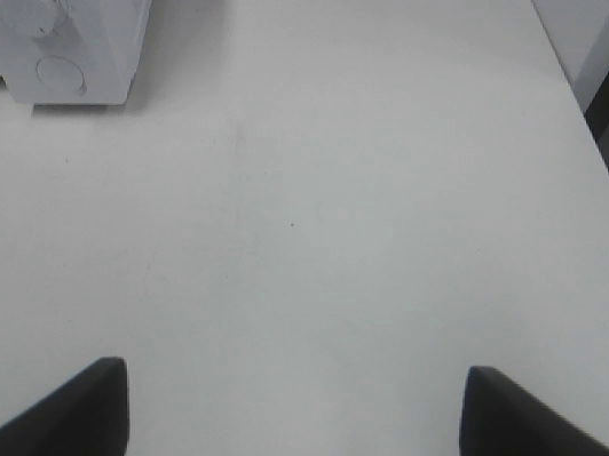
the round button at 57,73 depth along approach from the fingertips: 14.5 inches
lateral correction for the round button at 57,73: left
